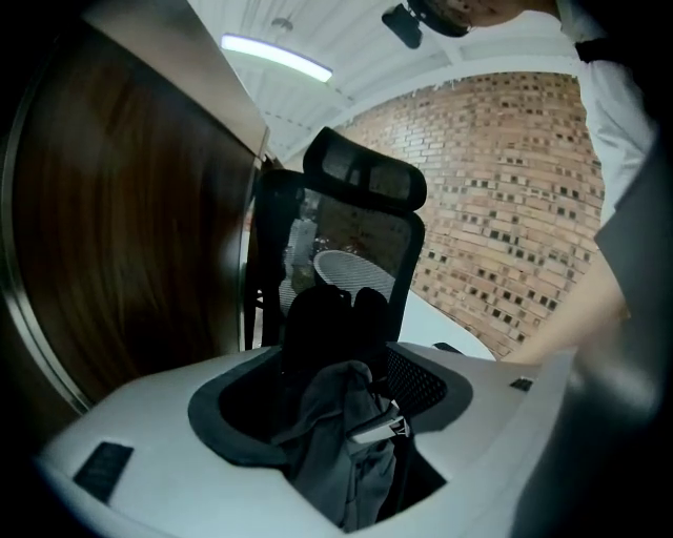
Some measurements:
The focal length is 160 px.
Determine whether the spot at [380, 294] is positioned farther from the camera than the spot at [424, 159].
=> No
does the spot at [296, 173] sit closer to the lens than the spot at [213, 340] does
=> No
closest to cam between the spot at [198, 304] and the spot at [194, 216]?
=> spot at [194, 216]
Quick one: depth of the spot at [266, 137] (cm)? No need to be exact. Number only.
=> 28
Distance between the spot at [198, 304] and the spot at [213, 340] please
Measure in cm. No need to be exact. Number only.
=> 11
